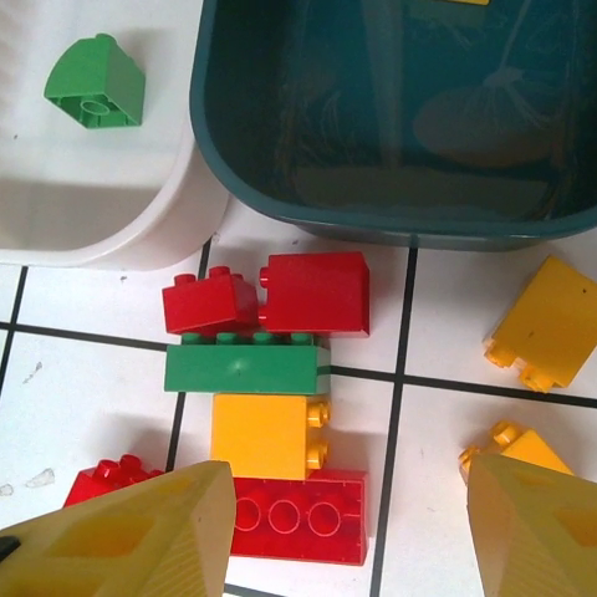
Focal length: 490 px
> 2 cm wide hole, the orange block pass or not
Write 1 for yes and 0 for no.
0
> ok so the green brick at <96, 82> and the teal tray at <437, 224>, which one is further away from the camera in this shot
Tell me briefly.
The green brick.
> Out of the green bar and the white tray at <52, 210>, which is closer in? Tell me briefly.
Should be the green bar.
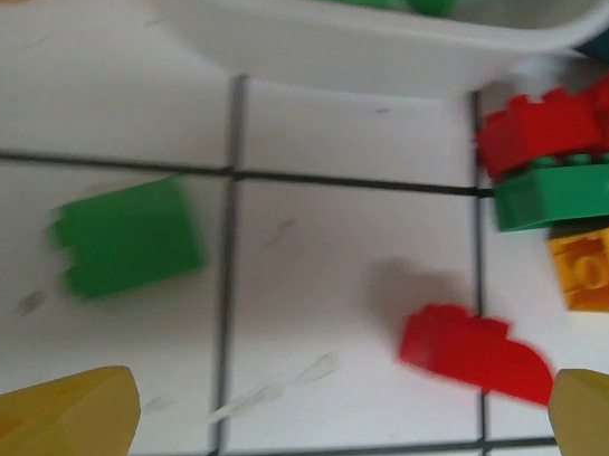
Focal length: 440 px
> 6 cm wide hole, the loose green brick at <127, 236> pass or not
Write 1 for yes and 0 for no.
1
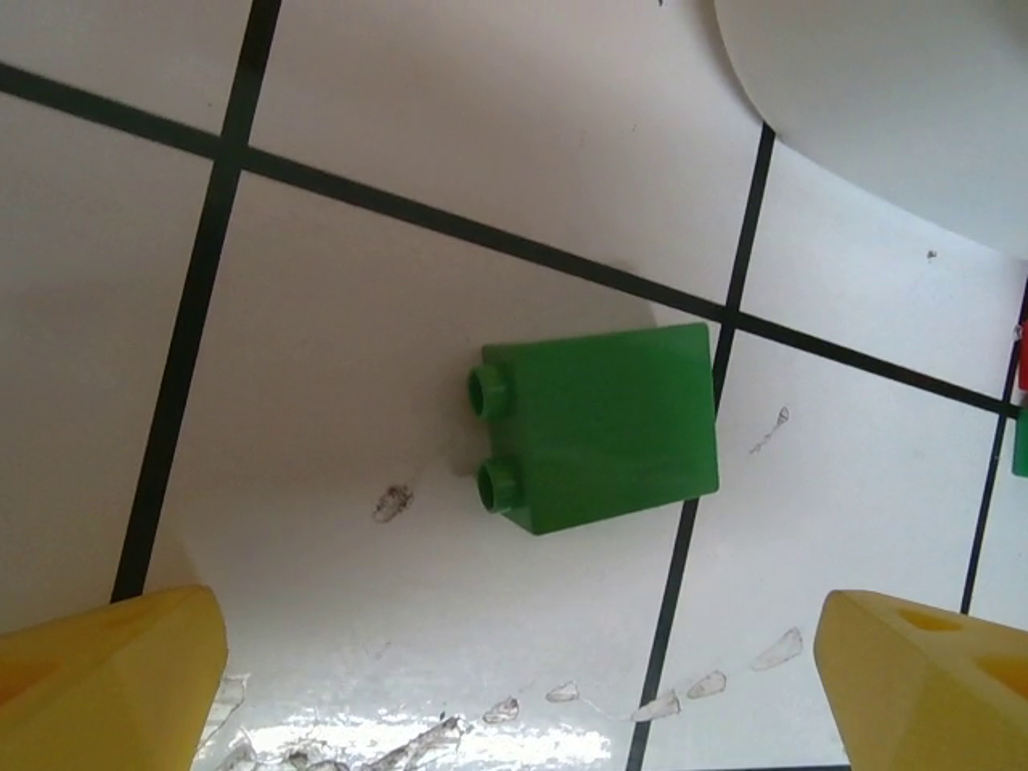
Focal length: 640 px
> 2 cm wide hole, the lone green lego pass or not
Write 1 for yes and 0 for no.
0
